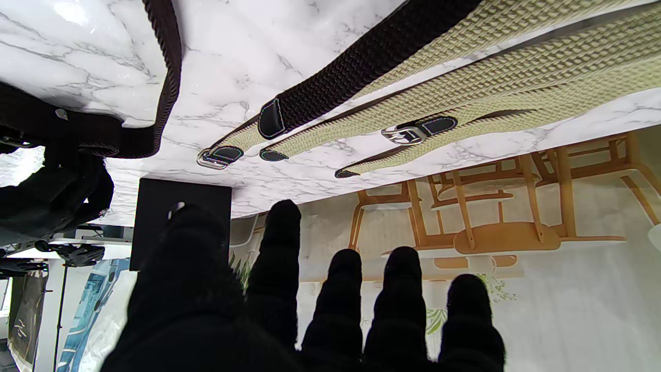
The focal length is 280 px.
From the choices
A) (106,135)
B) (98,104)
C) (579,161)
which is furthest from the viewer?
(579,161)

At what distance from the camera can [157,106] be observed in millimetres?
257

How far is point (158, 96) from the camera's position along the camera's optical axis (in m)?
0.244

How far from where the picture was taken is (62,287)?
2763 mm

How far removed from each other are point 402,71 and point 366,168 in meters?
0.221

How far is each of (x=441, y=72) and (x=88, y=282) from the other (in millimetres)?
3544

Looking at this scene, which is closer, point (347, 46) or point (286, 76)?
point (347, 46)

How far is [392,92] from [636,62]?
0.520 feet

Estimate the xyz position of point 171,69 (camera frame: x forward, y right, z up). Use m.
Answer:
(0.206, -0.113, 0.094)

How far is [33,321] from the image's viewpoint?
271.4 cm

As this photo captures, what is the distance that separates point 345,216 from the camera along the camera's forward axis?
0.729m

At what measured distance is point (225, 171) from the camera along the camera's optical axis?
1.431ft

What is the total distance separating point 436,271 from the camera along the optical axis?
589 millimetres

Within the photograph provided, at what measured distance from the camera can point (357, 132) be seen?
0.297 meters

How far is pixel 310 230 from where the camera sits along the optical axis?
77.0cm

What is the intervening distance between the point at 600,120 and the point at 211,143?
441mm

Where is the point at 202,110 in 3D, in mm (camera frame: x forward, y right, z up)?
(268, -116, 83)

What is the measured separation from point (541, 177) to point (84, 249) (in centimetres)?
194.5

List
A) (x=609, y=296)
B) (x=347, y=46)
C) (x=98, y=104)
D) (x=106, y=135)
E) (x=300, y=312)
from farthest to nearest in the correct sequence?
(x=300, y=312) → (x=609, y=296) → (x=106, y=135) → (x=98, y=104) → (x=347, y=46)

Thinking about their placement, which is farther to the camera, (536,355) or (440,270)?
(440,270)

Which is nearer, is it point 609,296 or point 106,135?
point 106,135

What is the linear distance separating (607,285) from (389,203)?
406mm

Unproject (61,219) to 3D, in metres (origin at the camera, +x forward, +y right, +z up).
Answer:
(0.260, -0.245, -0.020)
